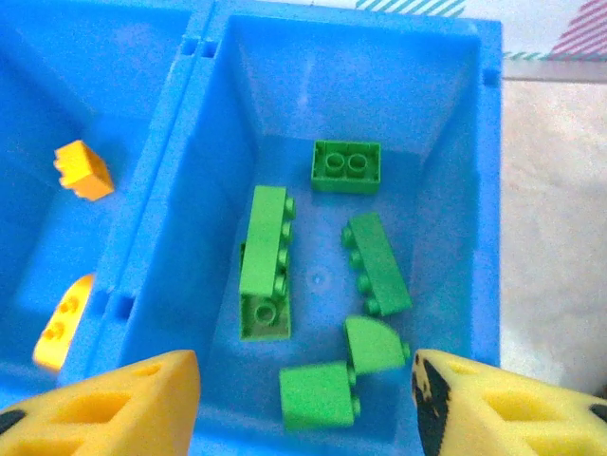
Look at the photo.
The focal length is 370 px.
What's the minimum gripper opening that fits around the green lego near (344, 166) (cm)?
4.8
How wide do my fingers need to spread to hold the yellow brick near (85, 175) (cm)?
3.6
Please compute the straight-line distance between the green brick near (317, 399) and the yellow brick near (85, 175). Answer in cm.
21.7
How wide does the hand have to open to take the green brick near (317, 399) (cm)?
3.9
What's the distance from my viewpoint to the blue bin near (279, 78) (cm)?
23.4
